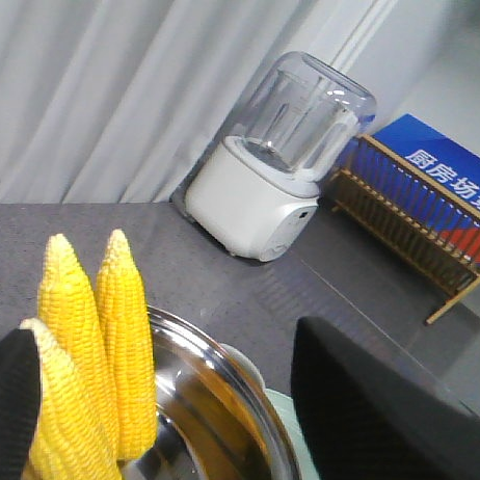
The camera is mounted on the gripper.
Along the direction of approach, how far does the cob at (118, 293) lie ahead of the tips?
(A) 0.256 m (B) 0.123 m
(A) 0.256 m
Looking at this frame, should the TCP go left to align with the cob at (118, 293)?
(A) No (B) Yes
(B) Yes
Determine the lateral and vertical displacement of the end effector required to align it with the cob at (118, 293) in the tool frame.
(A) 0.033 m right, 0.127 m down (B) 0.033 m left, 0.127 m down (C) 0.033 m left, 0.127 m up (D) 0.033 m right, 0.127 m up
(B) 0.033 m left, 0.127 m down
